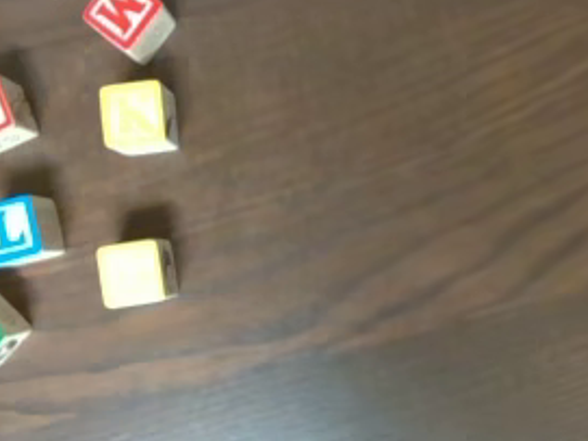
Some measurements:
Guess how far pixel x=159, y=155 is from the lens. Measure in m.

about 0.382 metres

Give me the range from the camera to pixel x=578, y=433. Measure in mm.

about 358 millimetres

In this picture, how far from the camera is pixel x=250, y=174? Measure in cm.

about 37.8 centimetres

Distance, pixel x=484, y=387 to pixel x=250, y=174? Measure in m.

about 0.167 metres

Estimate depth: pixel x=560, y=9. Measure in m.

about 0.370 metres

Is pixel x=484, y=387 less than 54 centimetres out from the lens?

yes

